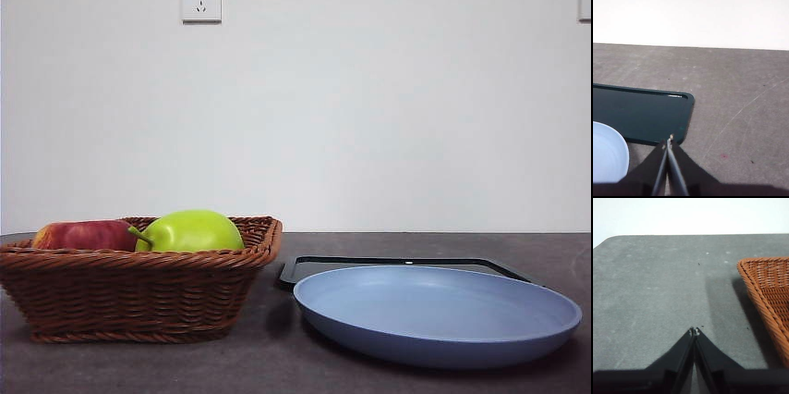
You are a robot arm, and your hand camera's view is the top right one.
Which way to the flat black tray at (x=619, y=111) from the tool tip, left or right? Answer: left
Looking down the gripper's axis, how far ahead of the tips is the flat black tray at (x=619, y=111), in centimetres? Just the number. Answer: 24.7
